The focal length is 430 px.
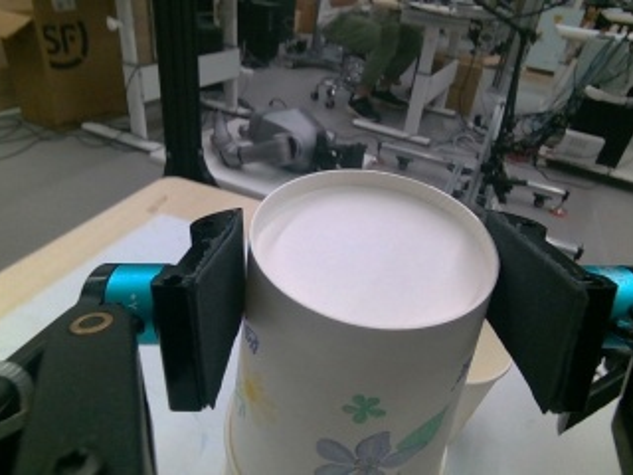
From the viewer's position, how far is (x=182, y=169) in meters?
1.344

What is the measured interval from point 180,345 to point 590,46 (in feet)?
10.755

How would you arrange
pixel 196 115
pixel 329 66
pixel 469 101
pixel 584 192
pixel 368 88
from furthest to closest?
pixel 329 66, pixel 469 101, pixel 368 88, pixel 584 192, pixel 196 115

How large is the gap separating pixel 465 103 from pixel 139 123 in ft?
7.255

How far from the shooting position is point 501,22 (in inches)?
50.74

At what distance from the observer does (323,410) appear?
0.080m

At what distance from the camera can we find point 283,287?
77 millimetres

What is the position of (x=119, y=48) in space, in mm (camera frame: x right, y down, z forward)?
(-993, -954, 2174)

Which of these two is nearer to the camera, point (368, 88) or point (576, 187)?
point (576, 187)

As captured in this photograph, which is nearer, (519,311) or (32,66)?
(519,311)

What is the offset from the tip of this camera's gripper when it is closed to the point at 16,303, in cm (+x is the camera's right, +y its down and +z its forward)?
(-26.3, 4.8, 24.9)

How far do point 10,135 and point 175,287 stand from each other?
2500 millimetres

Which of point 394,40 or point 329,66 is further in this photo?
point 329,66

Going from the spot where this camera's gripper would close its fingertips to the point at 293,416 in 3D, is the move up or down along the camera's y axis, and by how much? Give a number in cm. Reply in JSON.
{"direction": "down", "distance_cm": 2.8}

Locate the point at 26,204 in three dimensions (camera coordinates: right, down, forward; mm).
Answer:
(-1065, -120, 1588)

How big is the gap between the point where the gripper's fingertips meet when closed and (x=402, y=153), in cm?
227.2

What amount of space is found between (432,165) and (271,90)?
137.6 centimetres

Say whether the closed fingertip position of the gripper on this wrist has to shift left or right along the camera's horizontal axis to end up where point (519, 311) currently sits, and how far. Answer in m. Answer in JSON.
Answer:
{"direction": "right", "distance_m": 0.029}

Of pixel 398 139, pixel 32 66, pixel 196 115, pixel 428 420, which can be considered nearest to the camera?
pixel 428 420

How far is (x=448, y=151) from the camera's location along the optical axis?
2436 millimetres

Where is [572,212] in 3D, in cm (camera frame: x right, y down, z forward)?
(120.8, -11.6, 199.1)

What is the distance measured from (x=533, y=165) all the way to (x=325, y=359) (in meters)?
2.689

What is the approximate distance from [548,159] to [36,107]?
107.68 inches

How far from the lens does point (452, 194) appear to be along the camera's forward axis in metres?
1.936

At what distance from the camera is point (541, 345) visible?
3.05 inches

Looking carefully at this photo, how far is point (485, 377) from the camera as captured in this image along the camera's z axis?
0.238 meters

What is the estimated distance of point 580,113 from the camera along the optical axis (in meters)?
2.351
